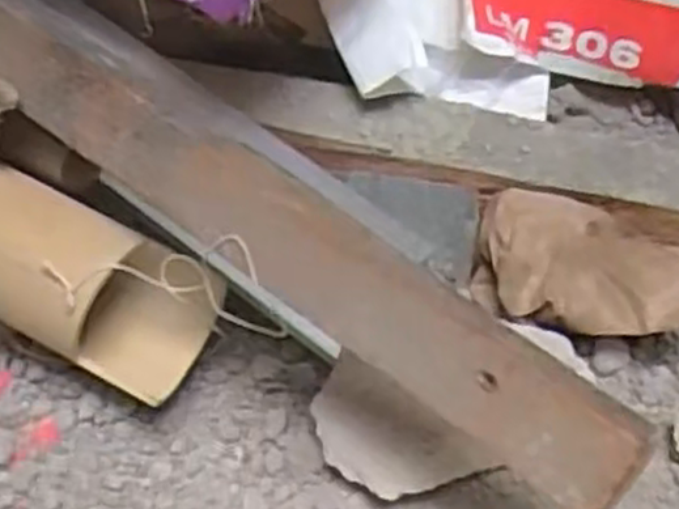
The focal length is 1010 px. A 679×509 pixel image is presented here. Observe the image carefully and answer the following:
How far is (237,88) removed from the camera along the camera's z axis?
59.7cm

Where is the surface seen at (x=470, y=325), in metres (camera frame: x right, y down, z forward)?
(0.051, 0.026, 0.391)

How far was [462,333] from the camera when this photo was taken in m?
0.39

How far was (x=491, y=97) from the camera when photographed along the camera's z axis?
65.5 centimetres

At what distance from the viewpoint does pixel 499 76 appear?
0.65 m

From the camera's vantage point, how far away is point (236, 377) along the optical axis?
54.8cm

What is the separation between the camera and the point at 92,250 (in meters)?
0.48

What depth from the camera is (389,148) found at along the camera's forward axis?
1.903ft

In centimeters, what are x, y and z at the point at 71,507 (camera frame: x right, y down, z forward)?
(-13.0, 12.1, 51.0)

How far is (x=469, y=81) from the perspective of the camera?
0.65 metres

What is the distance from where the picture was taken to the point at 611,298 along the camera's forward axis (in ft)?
1.69

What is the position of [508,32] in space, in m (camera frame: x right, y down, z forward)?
(0.114, -0.150, 0.662)

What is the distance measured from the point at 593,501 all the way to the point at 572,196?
0.735ft
